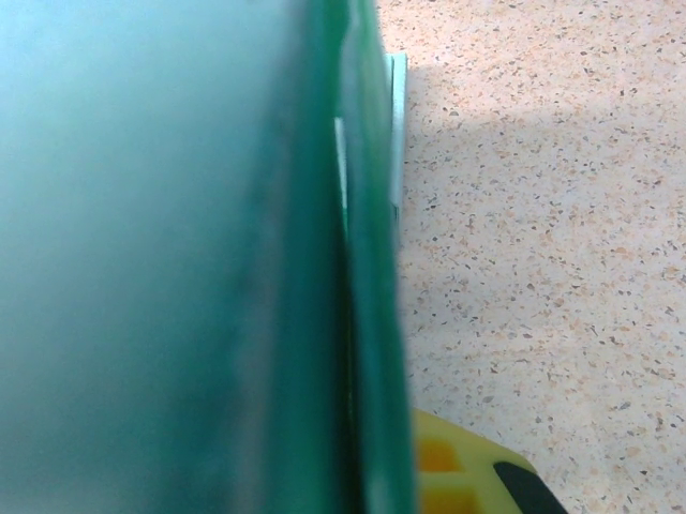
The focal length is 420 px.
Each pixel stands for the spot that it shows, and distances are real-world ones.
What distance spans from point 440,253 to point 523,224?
4.5 cm

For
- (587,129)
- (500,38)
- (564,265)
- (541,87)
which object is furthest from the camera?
(500,38)

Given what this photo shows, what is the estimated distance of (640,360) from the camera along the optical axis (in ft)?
0.574

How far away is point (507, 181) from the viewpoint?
0.227 metres

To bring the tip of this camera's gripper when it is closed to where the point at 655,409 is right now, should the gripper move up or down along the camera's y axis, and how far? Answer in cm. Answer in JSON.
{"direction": "down", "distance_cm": 2.5}

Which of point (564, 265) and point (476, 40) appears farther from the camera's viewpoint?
point (476, 40)

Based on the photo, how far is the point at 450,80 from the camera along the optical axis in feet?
0.885

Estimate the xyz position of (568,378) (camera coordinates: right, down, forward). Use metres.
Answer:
(0.095, 0.050, 0.177)

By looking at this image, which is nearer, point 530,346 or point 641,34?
point 530,346

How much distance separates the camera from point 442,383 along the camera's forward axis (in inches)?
7.33

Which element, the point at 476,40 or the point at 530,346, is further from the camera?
the point at 476,40

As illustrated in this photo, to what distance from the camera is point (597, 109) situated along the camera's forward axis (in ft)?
0.779

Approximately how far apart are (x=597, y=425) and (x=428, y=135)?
0.569 ft

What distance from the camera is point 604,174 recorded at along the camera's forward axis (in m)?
0.218

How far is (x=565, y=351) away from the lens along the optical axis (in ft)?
0.598

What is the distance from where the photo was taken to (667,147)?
0.715 feet

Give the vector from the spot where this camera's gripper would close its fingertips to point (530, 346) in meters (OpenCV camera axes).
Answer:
(0.081, 0.003, 0.093)

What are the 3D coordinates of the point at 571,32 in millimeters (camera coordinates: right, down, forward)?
(147, -148, 269)

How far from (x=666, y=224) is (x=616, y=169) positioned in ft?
0.122

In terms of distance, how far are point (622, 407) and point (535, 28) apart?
241 mm

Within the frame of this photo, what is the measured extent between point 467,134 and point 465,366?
13.7 centimetres

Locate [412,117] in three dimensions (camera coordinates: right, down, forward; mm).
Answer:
(42, -90, 262)

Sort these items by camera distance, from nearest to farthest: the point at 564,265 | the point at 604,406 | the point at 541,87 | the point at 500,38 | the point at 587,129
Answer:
the point at 604,406
the point at 564,265
the point at 587,129
the point at 541,87
the point at 500,38

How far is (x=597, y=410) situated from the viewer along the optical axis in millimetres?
170

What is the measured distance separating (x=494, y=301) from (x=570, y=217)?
0.061m

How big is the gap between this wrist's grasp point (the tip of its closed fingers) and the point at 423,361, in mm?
106
